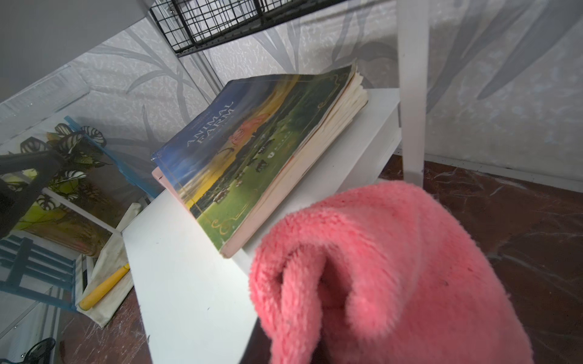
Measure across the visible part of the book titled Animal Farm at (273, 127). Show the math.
Real size: about 15.5 cm
Opposite edges: (188, 209), (335, 69)
Size in pixels = sqrt((335 - 188)^2 + (209 - 69)^2) = 203 px
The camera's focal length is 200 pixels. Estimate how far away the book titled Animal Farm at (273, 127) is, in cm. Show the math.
Depth = focal length * real size / size in pixels = 200 * 15.5 / 203 = 15.3 cm
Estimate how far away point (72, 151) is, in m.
0.44
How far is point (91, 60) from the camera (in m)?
0.54
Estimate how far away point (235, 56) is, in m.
0.59
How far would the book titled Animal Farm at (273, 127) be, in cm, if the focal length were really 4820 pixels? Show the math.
Depth = focal length * real size / size in pixels = 4820 * 15.5 / 203 = 368.0 cm
